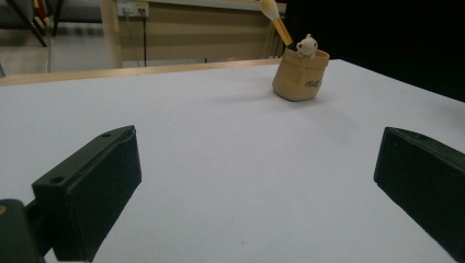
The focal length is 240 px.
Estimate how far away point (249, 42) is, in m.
1.959
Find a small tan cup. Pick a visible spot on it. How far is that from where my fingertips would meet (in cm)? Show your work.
Where the fingertips would meet: at (253, 135), depth ≈ 11.2 cm
Small tan cup: at (297, 80), depth ≈ 38.7 cm
Forward = object depth − fingertip depth = 38.7 − 11.2 = 27.5 cm
Right of the fingertips ≈ 9.6 cm
Down from the fingertips ≈ -8.5 cm
Distance = √(forward² + right² + down²) = √(27.5² + 9.6² + (-8.5)²) = 30.3 cm
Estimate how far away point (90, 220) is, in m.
0.063
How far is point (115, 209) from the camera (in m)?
0.076
